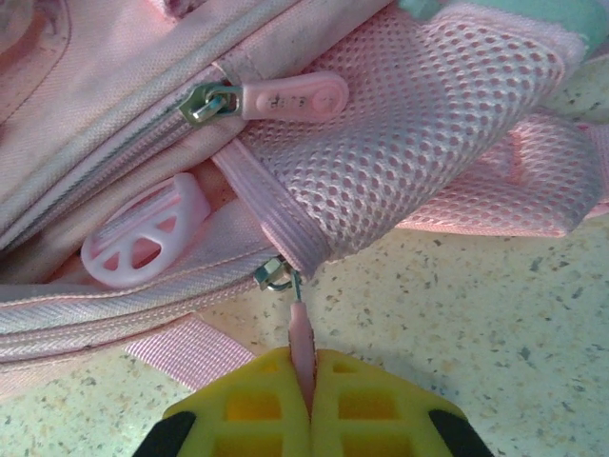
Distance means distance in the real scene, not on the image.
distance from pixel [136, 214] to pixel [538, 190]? The segment joining pixel [136, 214] and pixel [538, 190] has a length of 114 mm.
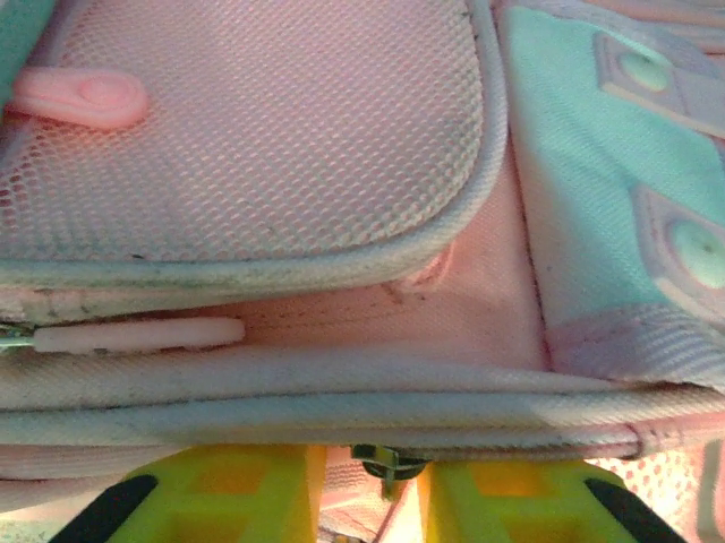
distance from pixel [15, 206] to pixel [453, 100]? The segment joining pixel [15, 206] and pixel [453, 100] has a length of 71 mm.
